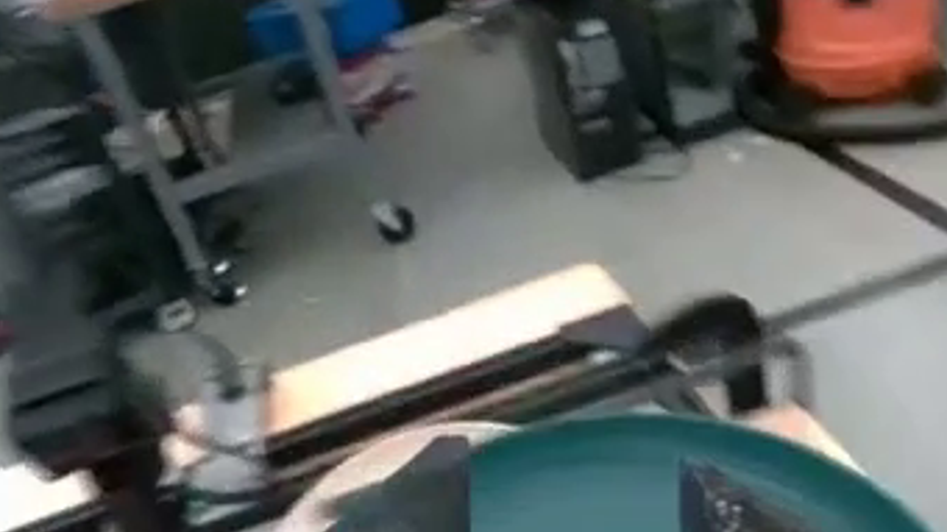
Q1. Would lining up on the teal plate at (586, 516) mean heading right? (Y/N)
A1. Y

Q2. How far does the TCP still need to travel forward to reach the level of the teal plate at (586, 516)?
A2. 16.1cm

